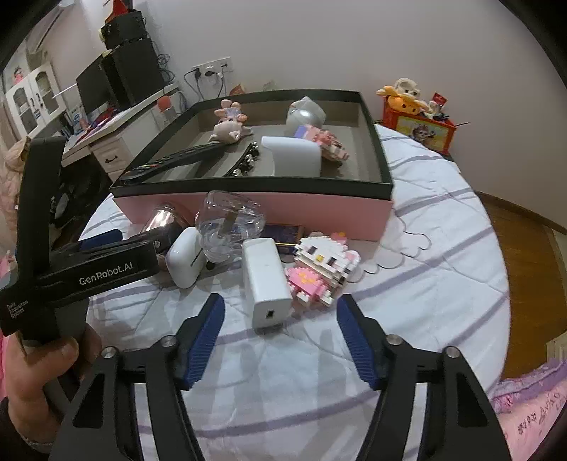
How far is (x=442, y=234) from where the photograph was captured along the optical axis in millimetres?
165

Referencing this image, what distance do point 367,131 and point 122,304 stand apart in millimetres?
317

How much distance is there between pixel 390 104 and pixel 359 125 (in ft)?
2.214

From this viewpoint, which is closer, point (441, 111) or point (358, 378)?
point (358, 378)

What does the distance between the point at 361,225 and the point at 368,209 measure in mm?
18

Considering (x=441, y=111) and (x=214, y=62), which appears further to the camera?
(x=214, y=62)

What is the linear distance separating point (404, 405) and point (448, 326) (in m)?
0.120

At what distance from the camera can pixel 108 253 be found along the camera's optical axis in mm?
98

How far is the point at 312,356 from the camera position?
12.7 cm

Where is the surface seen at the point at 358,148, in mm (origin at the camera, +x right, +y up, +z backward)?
(102, 122, -249)

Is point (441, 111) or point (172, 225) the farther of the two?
point (441, 111)

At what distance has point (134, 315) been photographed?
157 millimetres

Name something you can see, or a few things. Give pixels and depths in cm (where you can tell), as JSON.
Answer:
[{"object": "clear glass bottle", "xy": [227, 223]}, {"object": "white earbud case", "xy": [186, 259], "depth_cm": 15.1}, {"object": "white charger block", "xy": [268, 284], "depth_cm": 12.7}]

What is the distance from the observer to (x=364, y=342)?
77 millimetres

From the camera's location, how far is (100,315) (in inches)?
6.20

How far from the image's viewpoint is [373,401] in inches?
4.00

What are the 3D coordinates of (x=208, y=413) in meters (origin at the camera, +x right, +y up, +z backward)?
(-0.048, -0.114, -0.108)

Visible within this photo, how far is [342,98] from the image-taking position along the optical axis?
0.269 meters
